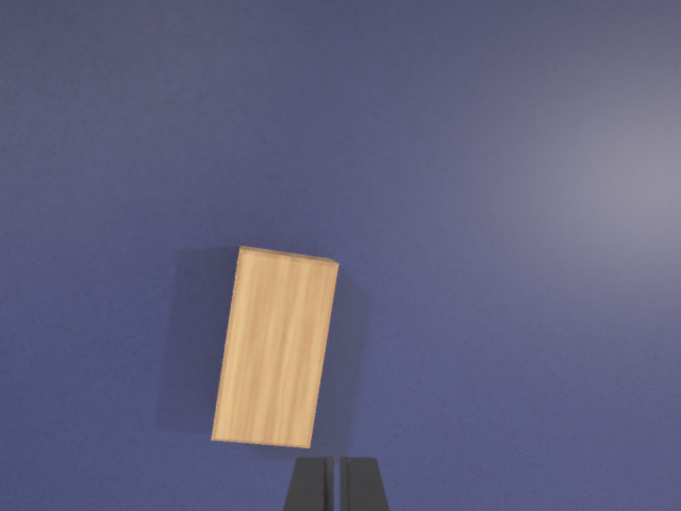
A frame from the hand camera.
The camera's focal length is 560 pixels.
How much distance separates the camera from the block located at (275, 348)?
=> I'd say 19 cm.
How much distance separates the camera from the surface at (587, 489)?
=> It's roughly 24 cm from the lens.
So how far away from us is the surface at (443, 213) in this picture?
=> Somewhere near 22 cm.
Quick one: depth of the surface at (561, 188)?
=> Roughly 23 cm.
